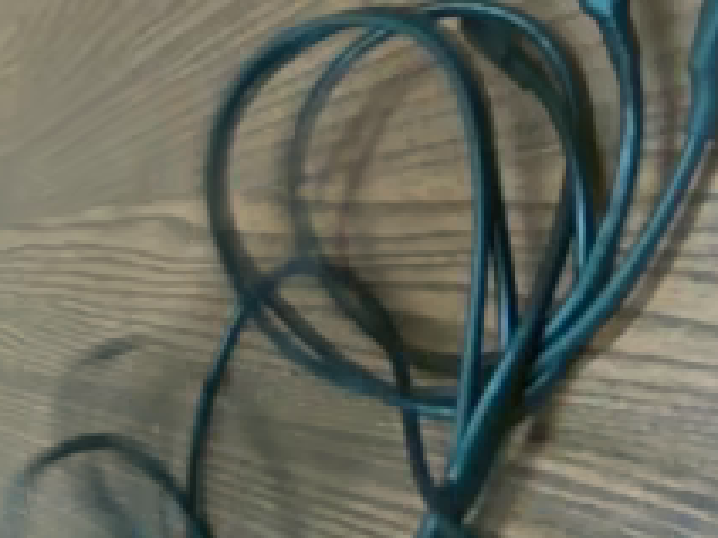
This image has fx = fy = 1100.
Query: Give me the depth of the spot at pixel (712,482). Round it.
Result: 22 cm
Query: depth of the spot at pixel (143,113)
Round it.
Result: 45 cm
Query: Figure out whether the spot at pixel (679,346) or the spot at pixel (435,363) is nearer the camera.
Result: The spot at pixel (679,346)
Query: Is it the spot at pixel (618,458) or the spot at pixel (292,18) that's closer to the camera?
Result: The spot at pixel (618,458)
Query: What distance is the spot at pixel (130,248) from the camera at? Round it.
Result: 43 cm
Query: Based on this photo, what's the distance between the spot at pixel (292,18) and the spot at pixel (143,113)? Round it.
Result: 10 cm
